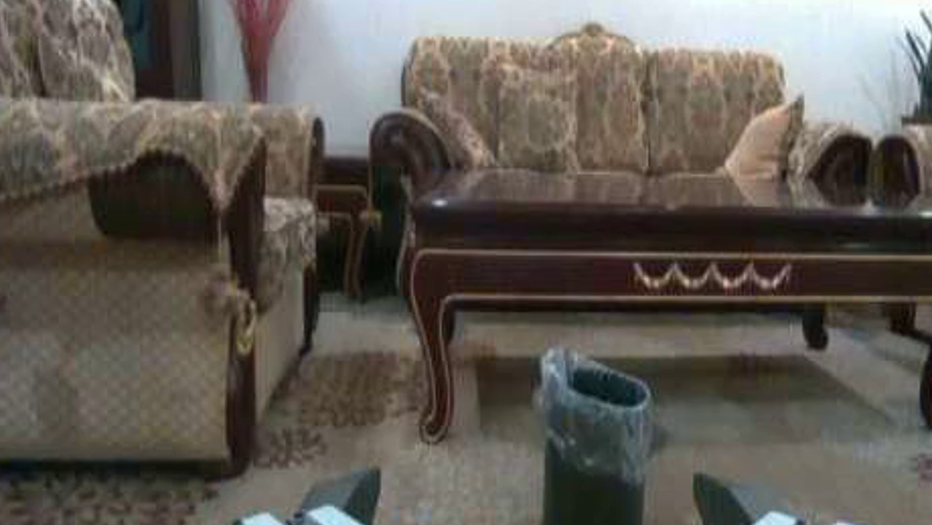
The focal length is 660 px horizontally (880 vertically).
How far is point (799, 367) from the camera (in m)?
2.394
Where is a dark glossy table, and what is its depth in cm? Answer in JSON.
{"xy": [700, 236], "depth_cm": 178.5}
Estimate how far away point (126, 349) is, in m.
1.497
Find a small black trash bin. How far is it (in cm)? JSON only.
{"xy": [594, 457], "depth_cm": 127.4}
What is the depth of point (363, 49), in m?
3.602
